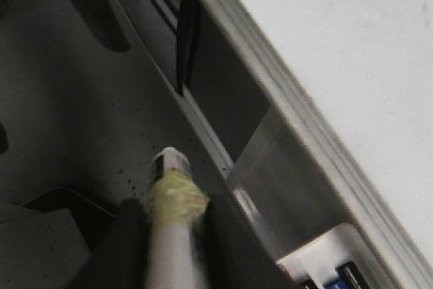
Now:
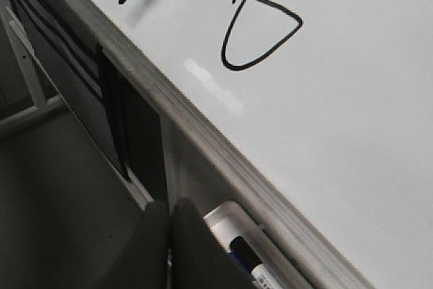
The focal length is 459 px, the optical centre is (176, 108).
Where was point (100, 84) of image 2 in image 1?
[178, 16]
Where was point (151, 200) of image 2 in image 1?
[207, 126]
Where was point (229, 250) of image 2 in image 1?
[335, 273]
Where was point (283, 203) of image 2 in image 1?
out of view
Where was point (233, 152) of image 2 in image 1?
out of view
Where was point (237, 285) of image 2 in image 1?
on the gripper
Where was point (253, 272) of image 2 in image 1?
out of view
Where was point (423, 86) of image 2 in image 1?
out of view
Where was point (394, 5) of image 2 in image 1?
out of view
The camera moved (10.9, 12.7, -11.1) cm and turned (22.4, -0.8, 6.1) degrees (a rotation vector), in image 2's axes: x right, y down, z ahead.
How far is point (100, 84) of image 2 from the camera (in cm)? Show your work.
In image 1: (178, 16)
Lens distortion: small
Corrected for the turn = (178, 16) rotated by (-22.4, 0.8, -6.1) degrees = (184, 197)
Parallax in y = 197 − 84 = 113 px
Pixels from centre = 197 − 108 = 89 px
Depth = (focal length × move down − pixels from centre × move ahead) / parallax = (459 × 12.7 − 89 × (-11.1)) / 113 = (5829.3 − (-987.9)) / 113 = 6817.2 / 113 = 60.3 cm
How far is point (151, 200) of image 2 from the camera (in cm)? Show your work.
In image 1: (207, 126)
Lens distortion: small
Corrected for the turn = (207, 126) rotated by (-22.4, 0.8, -6.1) degrees = (229, 314)
Parallax in y = 314 − 200 = 114 px
Pixels from centre = 314 − 108 = 206 px
Depth = (focal length × move down − pixels from centre × move ahead) / parallax = (459 × 12.7 − 206 × (-11.1)) / 114 = (5829.3 − (-2286.6)) / 114 = 8115.9 / 114 = 71.2 cm
